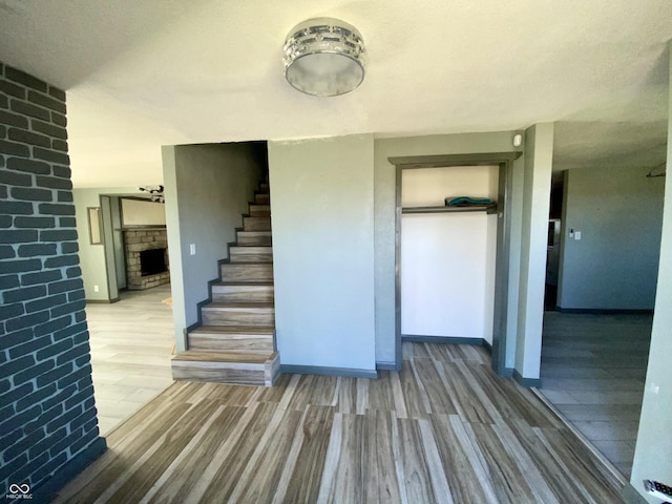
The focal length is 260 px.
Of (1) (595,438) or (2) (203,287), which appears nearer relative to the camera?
(1) (595,438)

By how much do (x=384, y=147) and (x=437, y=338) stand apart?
7.50 feet

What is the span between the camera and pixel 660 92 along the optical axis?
164cm

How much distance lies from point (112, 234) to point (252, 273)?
4.35 m

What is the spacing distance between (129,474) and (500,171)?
355 centimetres

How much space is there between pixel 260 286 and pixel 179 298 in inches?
32.1

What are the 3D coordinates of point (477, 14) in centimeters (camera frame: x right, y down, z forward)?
(54, -90, 100)

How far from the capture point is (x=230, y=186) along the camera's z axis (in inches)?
137

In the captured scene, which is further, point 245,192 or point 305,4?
point 245,192

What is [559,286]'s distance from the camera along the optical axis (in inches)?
167

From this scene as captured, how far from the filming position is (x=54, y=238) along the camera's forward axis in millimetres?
1448

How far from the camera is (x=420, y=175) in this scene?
3.00m

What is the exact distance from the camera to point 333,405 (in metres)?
2.11

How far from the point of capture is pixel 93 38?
1112 mm

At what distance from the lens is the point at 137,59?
1246mm

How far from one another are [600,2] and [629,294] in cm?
498

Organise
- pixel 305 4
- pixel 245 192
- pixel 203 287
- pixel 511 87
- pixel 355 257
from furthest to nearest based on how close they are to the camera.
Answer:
pixel 245 192
pixel 203 287
pixel 355 257
pixel 511 87
pixel 305 4

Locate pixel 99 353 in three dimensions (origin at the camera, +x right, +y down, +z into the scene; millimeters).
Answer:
(-2846, 1218, 3174)

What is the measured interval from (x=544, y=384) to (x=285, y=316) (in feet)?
7.93

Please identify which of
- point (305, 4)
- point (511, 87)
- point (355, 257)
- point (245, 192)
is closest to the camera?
point (305, 4)

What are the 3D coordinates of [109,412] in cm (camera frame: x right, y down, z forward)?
(-181, 128, 212)

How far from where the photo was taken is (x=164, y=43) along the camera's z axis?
3.75 ft

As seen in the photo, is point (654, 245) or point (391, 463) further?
point (654, 245)
